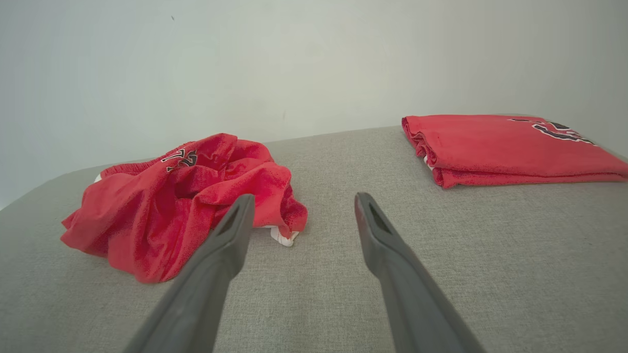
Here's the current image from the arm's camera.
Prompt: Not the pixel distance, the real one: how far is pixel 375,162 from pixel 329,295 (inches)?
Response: 7.8 inches

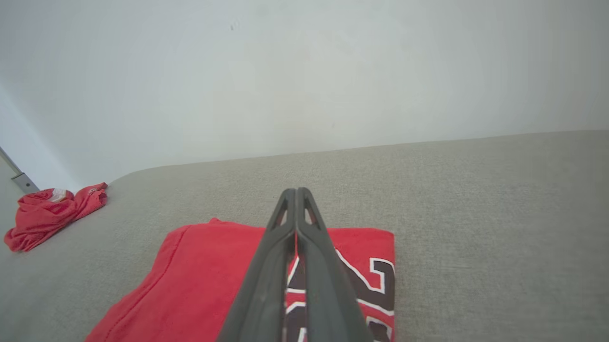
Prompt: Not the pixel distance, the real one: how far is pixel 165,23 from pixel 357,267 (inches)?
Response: 26.9 inches

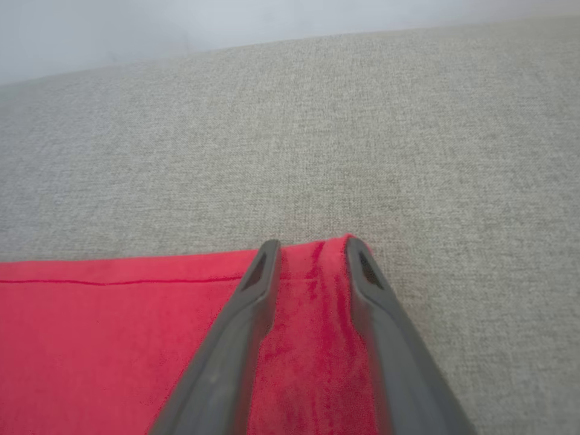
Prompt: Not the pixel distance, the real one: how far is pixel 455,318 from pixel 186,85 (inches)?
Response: 7.9 inches

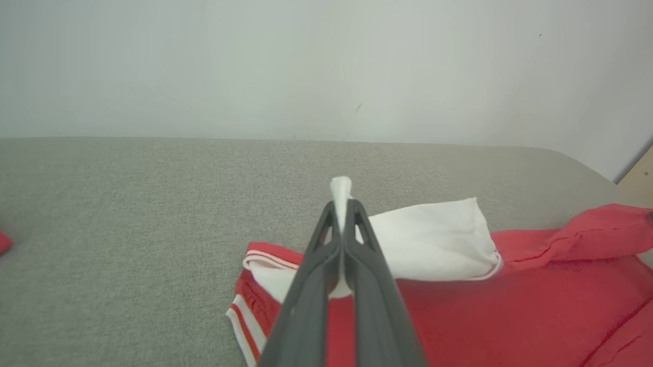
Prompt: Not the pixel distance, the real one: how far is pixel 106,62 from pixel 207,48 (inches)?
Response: 5.7 inches

